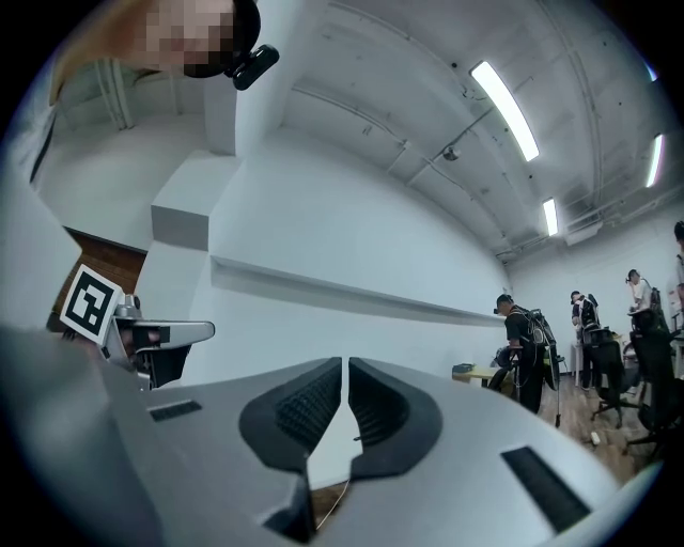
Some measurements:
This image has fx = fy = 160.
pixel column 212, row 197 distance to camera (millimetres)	674
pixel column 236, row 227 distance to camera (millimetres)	868
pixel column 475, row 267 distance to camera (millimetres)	2133
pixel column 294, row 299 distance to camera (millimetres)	1055
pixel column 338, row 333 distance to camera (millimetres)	1112
